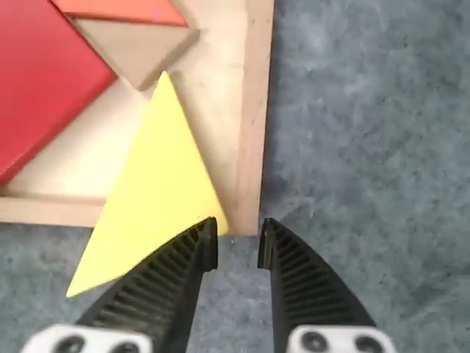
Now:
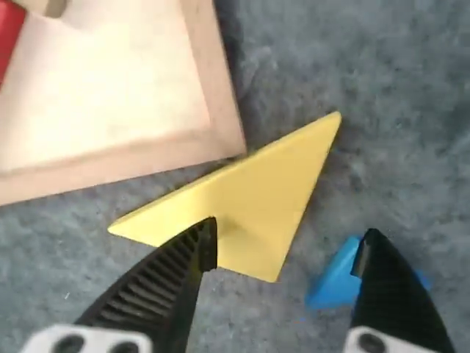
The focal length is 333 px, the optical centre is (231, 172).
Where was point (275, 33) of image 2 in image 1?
[316, 188]
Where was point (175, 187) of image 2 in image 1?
hidden
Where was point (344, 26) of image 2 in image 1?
[364, 202]
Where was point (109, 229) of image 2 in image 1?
hidden
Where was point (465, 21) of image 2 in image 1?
[444, 230]
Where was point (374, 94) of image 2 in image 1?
[370, 257]
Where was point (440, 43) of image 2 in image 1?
[424, 238]
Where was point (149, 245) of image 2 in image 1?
hidden
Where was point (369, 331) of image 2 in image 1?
on the gripper
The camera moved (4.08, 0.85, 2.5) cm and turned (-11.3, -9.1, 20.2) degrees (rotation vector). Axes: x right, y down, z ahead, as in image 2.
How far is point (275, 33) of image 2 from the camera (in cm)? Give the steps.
In image 1: (316, 188)
Lens distortion: small
Without the rotation = (316, 188) rotated by (11.3, 9.1, -20.2) degrees = (365, 80)
Shift in x = 365 − 275 = 90 px
Pixels from centre = 365 − 231 = 134 px
Depth = (focal length × move right − pixels from centre × move ahead) / shift = (333 × 4.08 − 134 × 2.5) / 90 = (1358.64 − 335) / 90 = 1023.64 / 90 = 11.4 cm
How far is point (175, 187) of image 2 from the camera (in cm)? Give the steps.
In image 1: hidden, so can't triangulate
Estimated depth ≈ 13.4 cm
